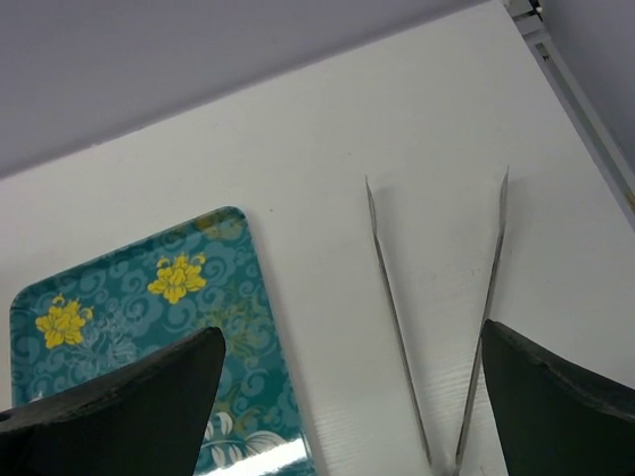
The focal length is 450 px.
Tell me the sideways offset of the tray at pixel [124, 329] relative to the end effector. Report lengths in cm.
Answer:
left: 23
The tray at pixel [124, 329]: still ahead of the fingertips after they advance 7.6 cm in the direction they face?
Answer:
yep
